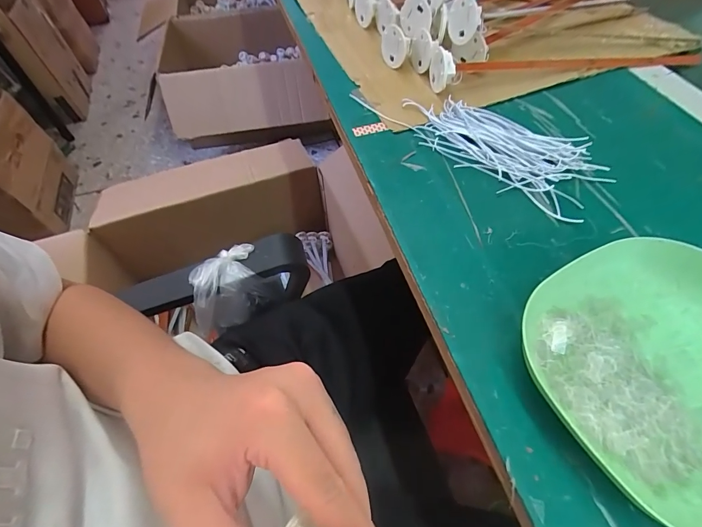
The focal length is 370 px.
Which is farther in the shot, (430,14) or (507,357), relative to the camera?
(430,14)

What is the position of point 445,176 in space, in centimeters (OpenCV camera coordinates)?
(7.8, -7.1, 30.5)

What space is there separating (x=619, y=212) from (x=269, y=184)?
83.5cm

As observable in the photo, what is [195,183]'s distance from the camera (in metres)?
0.979

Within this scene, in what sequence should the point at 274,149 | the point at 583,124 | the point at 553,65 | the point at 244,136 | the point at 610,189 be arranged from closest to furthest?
the point at 610,189, the point at 583,124, the point at 553,65, the point at 274,149, the point at 244,136

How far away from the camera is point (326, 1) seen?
506mm

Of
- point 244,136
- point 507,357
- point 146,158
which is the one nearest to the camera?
point 507,357

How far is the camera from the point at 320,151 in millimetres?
1552

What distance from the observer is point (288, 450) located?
0.153 m

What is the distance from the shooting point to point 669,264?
8.90 inches

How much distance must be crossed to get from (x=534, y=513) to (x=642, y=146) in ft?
0.997

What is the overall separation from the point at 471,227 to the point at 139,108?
2.213 metres

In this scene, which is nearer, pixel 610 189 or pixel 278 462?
pixel 278 462

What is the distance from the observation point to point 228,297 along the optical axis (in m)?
0.451

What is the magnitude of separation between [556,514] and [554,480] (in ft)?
0.047

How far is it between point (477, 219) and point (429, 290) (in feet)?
0.231

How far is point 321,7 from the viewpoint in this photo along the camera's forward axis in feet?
1.726

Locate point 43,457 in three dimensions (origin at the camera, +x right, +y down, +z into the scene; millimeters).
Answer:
(-167, 105, 202)

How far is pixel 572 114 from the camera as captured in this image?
340mm

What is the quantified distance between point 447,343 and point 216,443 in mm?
138

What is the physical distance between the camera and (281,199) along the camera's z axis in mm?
1023

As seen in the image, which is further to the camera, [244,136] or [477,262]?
[244,136]

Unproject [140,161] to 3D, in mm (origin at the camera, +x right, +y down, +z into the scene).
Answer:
(-905, -439, 1596)
